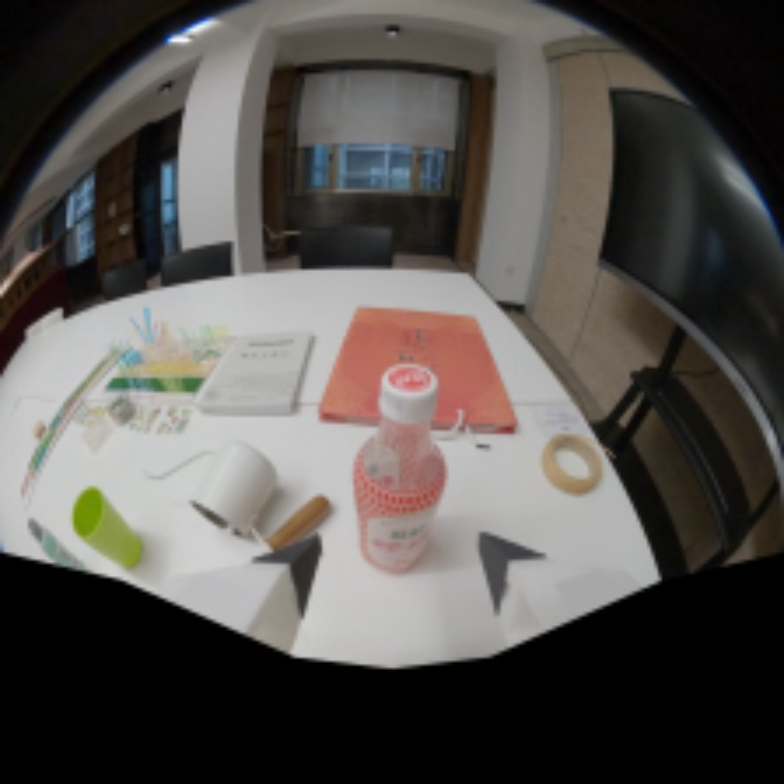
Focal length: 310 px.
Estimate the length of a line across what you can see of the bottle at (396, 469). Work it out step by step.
Physical size ~ 5.8 cm
Edge pixels: (355, 469), (446, 469)
Apparent size = 446 - 355 = 91 px
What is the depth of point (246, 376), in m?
0.489
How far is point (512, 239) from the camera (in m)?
2.286
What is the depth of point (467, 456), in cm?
40.5
